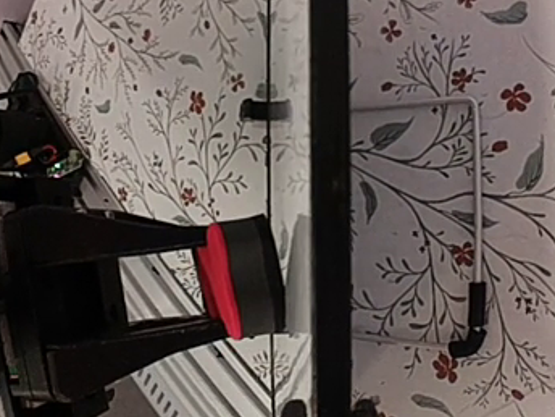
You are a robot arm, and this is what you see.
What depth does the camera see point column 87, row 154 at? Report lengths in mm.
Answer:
546 mm
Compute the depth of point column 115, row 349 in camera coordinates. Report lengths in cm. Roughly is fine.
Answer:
19 cm
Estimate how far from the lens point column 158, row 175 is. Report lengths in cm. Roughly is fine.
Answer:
47 cm
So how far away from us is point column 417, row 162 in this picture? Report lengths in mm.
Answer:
327 mm
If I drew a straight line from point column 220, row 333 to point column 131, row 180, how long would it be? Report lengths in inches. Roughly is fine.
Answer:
13 in
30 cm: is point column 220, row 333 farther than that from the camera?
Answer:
no
